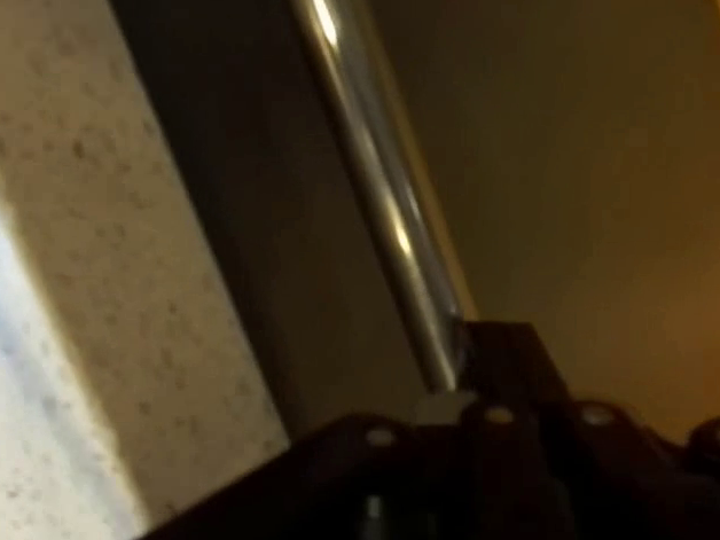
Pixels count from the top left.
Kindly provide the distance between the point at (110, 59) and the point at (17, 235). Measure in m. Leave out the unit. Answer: 0.036
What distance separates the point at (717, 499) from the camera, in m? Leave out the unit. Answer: 0.100
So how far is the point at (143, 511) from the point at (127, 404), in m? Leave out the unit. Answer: 0.017
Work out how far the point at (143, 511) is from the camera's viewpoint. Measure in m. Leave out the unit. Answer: 0.126
